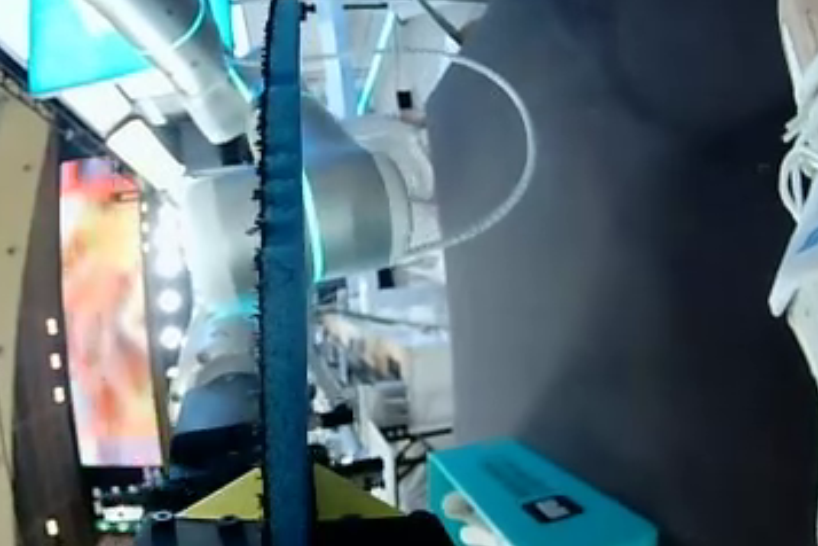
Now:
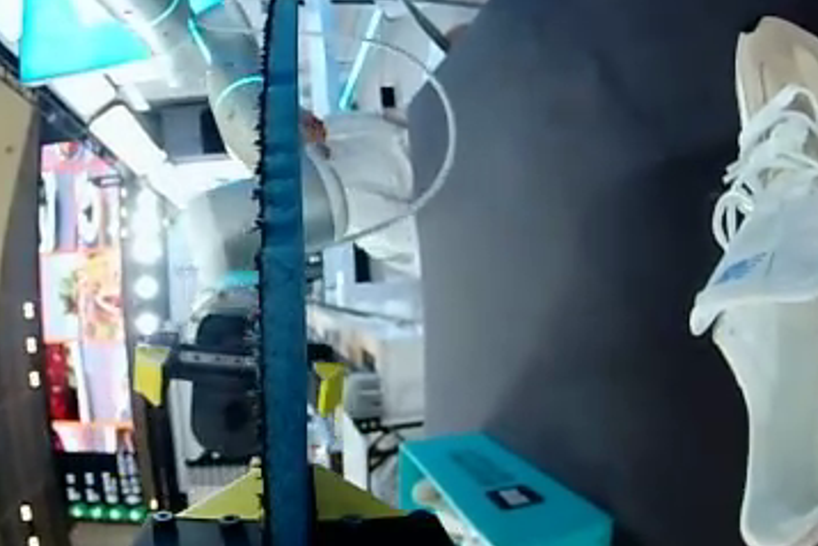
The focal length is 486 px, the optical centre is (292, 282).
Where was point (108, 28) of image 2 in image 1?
[113, 37]
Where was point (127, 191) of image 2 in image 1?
[147, 206]
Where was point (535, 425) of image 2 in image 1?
[571, 430]
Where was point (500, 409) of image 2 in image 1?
[533, 414]
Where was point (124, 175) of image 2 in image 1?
[144, 190]
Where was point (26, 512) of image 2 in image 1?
[52, 527]
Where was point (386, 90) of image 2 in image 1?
[402, 94]
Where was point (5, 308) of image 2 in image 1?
[28, 325]
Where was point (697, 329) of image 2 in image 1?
[776, 309]
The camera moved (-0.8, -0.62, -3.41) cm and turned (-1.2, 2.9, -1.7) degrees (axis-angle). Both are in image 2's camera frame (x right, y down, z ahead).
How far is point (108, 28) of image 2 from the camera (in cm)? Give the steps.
In image 1: (113, 37)
Lens distortion: too large to triangulate
Estimated depth ≈ 120.2 cm
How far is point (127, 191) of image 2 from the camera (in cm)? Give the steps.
In image 1: (147, 206)
Lens distortion: too large to triangulate
Estimated depth ≈ 631.8 cm
